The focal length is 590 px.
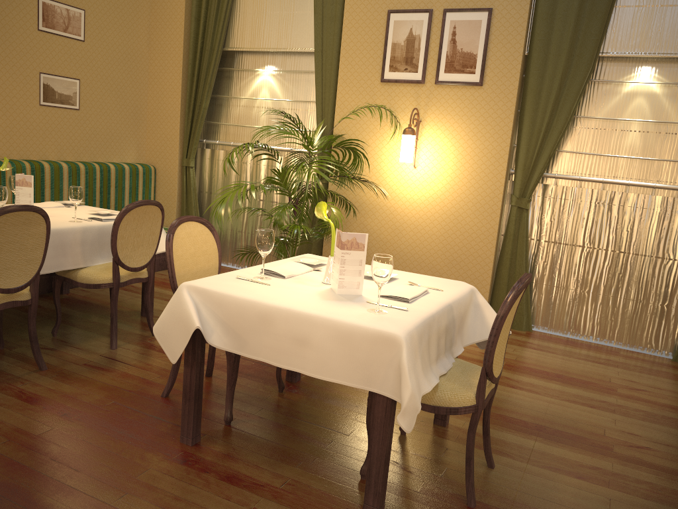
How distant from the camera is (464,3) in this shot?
16.1ft

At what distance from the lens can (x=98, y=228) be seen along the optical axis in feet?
12.6

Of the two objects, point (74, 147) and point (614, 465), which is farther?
point (74, 147)

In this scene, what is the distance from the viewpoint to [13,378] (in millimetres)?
3180

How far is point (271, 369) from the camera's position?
365 cm

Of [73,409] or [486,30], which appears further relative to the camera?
[486,30]

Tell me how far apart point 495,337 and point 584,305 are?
306 centimetres

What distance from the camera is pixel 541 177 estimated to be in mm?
4849

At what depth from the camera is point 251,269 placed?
290cm

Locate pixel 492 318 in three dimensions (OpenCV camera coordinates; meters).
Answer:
(0.77, 0.32, 2.95)

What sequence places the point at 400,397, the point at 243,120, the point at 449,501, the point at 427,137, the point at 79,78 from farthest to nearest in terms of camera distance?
the point at 243,120 > the point at 79,78 > the point at 427,137 > the point at 449,501 > the point at 400,397

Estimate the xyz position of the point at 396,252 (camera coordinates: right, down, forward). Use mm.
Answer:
(536, -15, 5431)

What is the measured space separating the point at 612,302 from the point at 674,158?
4.03 feet

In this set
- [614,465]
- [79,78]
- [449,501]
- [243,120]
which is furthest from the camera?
[243,120]

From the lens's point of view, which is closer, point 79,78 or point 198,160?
point 79,78

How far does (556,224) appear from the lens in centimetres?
497

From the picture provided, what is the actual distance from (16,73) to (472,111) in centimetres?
397

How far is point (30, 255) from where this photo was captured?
124 inches

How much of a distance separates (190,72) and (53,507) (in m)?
4.97

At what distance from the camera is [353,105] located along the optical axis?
5447 mm

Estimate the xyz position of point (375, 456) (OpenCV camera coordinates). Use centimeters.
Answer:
(14, 77, 223)

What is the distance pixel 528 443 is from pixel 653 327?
2.36m

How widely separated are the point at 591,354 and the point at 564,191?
1.35 m
